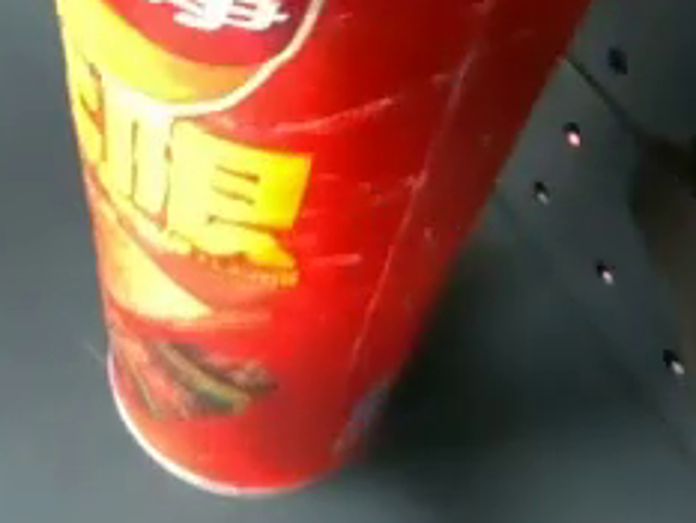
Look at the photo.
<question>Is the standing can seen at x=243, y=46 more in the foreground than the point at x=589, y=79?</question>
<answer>Yes</answer>
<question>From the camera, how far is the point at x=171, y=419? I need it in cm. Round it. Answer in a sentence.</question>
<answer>The point at x=171, y=419 sits 20cm from the camera.</answer>
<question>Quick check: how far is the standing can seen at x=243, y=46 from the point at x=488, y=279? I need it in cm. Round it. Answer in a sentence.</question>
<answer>Taking depth into account, the standing can seen at x=243, y=46 and the point at x=488, y=279 are 18cm apart.</answer>
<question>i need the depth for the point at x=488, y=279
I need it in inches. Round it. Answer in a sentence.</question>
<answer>The depth of the point at x=488, y=279 is 11in.</answer>
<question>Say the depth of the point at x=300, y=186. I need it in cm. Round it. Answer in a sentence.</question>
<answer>The point at x=300, y=186 is at a depth of 11cm.</answer>
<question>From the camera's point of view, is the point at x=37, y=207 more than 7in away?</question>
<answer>Yes</answer>
